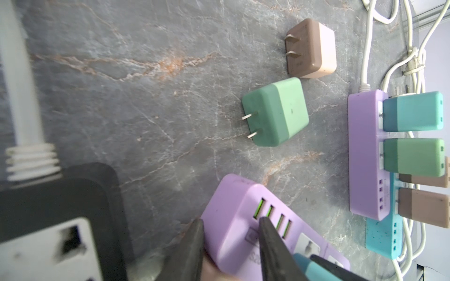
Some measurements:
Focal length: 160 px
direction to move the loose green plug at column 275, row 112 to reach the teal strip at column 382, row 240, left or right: right
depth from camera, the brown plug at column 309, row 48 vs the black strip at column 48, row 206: farther
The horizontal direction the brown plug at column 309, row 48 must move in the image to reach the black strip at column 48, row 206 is left.
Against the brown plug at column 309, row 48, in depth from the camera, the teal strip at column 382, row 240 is farther.
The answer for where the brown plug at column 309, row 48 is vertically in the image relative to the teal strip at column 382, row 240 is up.
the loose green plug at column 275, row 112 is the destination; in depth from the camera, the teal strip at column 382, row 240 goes closer
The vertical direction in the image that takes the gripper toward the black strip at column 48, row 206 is up.
